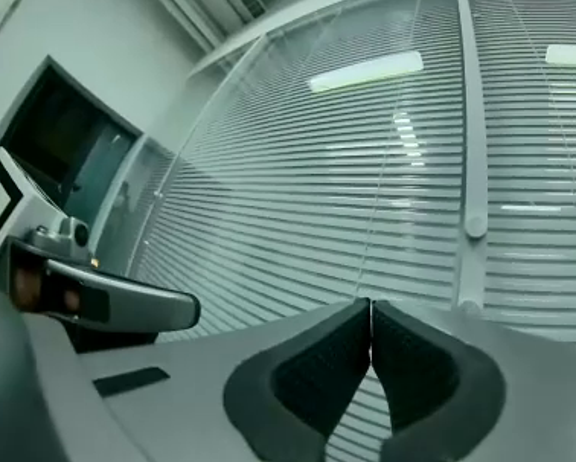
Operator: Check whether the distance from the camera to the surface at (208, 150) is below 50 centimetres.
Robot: No
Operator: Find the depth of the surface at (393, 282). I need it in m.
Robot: It's about 0.327 metres away.
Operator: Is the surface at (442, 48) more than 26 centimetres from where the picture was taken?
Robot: Yes
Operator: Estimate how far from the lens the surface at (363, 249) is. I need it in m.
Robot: 0.376 metres or so.
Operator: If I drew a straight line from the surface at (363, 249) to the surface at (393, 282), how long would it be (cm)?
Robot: Around 7.7 centimetres.
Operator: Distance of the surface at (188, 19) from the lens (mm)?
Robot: Somewhere near 1852 millimetres.
